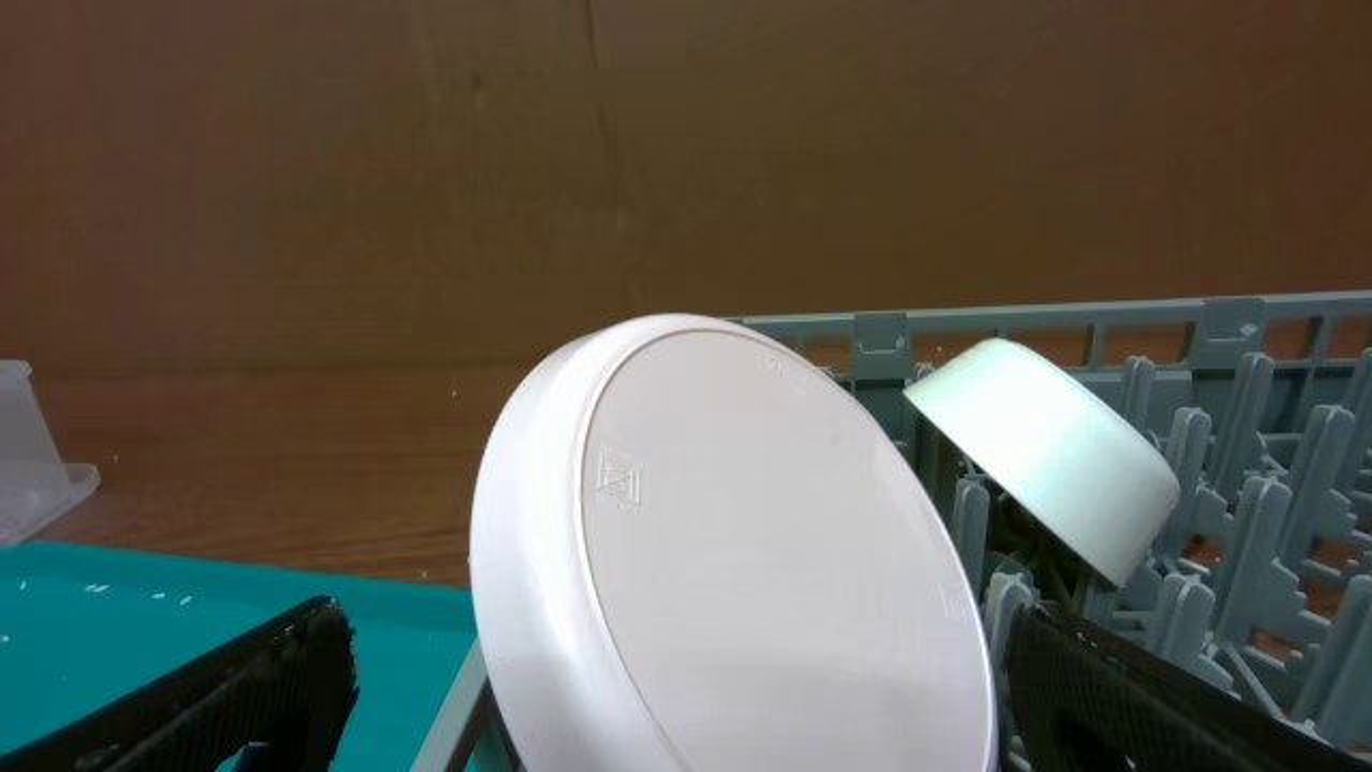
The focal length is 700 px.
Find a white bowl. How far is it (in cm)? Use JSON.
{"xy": [1079, 468], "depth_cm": 25.4}
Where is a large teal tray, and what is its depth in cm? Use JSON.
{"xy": [97, 635], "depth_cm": 37.1}
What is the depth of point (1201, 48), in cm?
49.7
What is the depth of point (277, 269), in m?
0.663
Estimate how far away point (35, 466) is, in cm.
48.3
